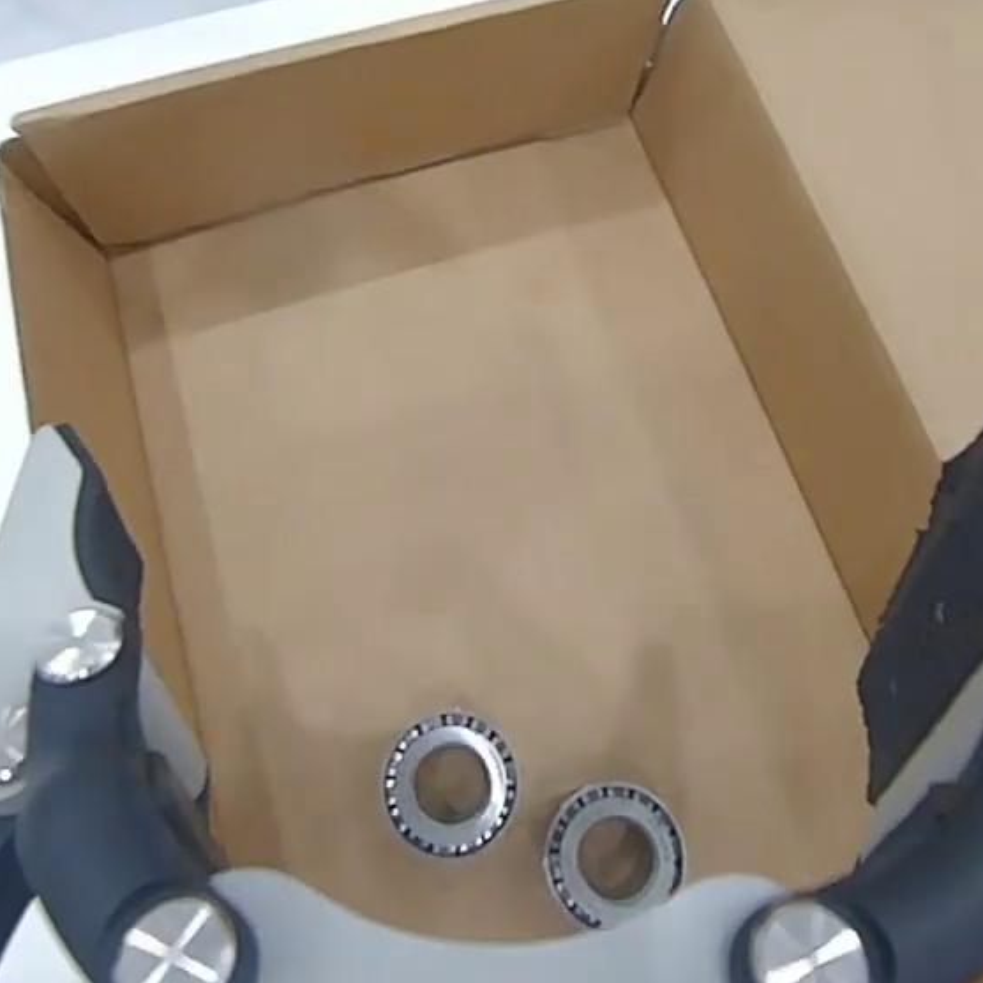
i need the depth for the round metal bearing at pixel column 445, row 817
Round it.
=> It's 0.23 meters away.
teleop here, will the round metal bearing at pixel column 445, row 817 fit between the pads at 0.02 meters open?
=> No
